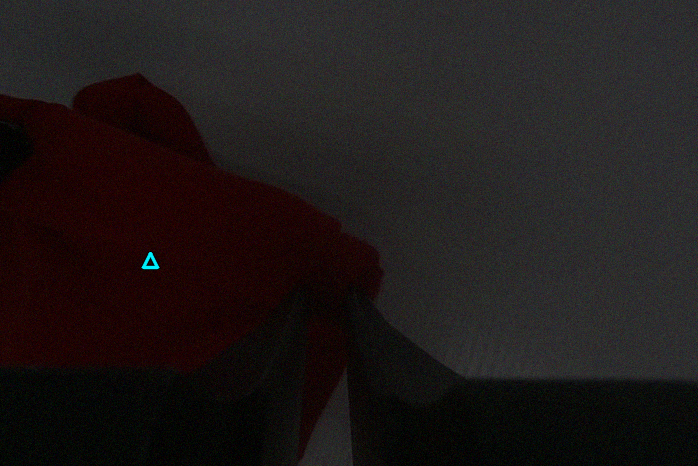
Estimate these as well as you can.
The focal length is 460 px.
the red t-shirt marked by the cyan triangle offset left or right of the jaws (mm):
left 62
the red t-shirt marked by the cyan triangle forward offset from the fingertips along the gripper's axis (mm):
19
